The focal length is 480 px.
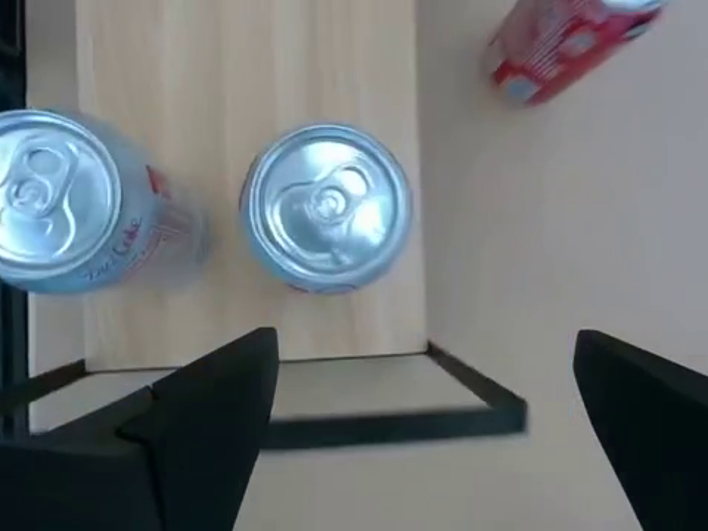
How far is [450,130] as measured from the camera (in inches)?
13.90

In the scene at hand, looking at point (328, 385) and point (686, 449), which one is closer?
point (686, 449)

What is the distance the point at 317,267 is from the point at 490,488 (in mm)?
253

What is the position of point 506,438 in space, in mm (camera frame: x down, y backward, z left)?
(121, -330, -107)

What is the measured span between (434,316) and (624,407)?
250 millimetres

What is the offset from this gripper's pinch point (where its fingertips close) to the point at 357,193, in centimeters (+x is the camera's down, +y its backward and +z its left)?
(-4.2, -4.3, 1.6)

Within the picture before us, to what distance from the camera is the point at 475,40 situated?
36.2 cm

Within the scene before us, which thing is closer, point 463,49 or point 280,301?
point 280,301

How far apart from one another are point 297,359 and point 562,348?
0.667 ft

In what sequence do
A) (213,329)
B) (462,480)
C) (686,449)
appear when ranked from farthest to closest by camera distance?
(462,480) > (213,329) > (686,449)

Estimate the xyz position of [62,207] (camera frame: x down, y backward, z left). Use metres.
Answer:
(-0.016, -0.137, 0.080)

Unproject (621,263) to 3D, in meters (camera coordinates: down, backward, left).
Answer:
(-0.002, -0.359, -0.207)

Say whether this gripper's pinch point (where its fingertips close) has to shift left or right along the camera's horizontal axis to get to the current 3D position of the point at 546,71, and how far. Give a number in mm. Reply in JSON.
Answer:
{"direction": "right", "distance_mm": 100}

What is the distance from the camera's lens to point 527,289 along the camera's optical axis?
0.348 meters

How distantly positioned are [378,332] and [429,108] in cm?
18.0

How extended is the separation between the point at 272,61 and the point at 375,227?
165mm

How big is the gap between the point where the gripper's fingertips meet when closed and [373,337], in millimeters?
161

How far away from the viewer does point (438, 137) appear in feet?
1.152

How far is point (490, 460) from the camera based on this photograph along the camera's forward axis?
0.326 m

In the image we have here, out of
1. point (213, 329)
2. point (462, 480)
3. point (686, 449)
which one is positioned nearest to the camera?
point (686, 449)

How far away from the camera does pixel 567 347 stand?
0.347m

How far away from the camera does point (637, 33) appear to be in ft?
0.801

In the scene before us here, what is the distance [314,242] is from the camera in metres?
0.151

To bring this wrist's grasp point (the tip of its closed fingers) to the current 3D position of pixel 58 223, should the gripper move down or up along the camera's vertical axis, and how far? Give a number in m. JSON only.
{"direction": "up", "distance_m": 0.031}

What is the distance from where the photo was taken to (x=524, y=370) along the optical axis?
0.340 m

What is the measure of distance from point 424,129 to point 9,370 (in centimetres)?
30.2

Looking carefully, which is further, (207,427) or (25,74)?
(25,74)
